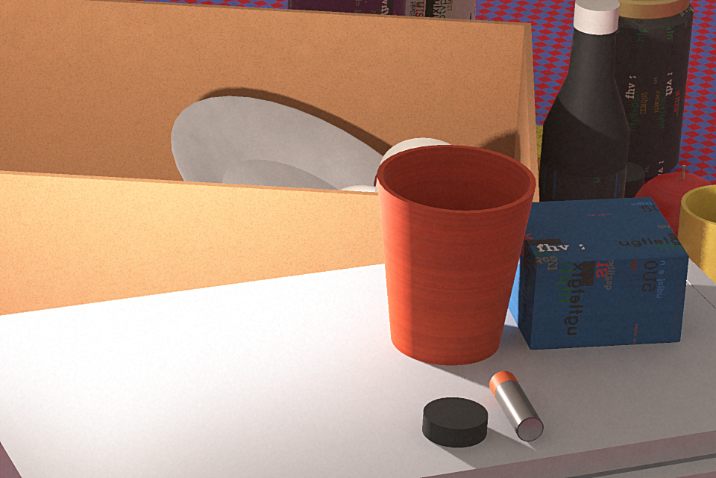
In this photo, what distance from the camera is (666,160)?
2.581 m

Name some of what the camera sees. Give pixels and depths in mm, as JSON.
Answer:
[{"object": "box", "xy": [599, 275], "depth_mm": 1795}, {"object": "cap", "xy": [455, 422], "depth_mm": 1711}]

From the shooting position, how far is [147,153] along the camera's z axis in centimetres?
245.8

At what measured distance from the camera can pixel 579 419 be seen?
1743 millimetres

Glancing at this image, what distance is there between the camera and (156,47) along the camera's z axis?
7.943 feet

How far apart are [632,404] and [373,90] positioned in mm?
710

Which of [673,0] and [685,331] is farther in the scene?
[673,0]

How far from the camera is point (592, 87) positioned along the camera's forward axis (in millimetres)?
2297

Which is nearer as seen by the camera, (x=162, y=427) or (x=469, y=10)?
(x=162, y=427)

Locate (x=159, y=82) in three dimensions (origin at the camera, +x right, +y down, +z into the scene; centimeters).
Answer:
(-14.3, -11.2, 243.3)

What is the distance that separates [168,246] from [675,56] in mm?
542

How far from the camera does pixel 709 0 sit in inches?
115.08

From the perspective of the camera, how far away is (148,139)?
2453 mm

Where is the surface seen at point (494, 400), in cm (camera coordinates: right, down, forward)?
(7.1, 8.4, 175.6)

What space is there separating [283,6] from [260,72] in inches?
17.40

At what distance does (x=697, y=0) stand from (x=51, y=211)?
36.62 inches

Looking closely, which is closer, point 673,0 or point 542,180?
point 542,180

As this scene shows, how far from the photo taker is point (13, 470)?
1.675m
